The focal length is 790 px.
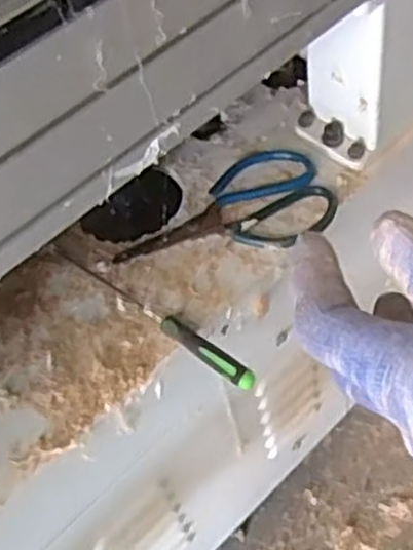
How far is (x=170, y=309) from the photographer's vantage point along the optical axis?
2.086 feet

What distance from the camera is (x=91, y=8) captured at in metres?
0.38

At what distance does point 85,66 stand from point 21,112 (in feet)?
0.13

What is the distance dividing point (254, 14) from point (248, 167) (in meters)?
0.24

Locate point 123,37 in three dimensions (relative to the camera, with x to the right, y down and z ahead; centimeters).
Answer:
(-4.2, -12.4, 40.7)

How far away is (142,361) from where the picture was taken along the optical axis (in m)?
0.61

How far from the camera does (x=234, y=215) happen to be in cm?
68.0

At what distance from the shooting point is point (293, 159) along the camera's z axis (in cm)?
69.6

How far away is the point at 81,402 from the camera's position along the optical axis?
0.60 metres

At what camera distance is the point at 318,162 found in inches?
27.29

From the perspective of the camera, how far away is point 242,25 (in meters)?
0.47

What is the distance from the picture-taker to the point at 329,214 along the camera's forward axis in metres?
0.67

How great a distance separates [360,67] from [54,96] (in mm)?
308

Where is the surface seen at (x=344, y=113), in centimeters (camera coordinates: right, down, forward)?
(12.2, -14.3, 68.1)

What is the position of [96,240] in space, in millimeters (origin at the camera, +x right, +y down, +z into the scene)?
(-94, -30, 685)
